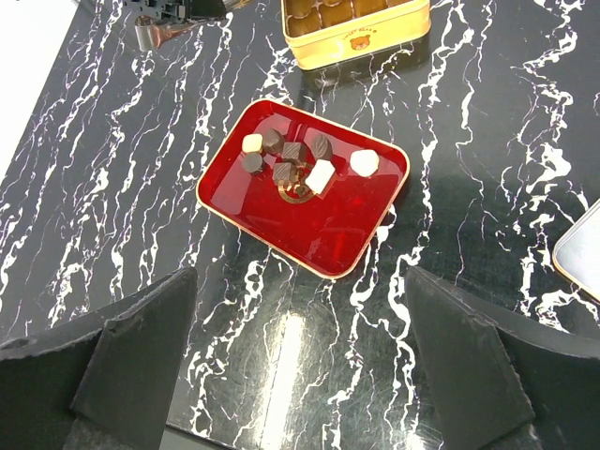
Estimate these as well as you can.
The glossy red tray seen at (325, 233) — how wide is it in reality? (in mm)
166
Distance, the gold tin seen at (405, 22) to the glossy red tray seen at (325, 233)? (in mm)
276
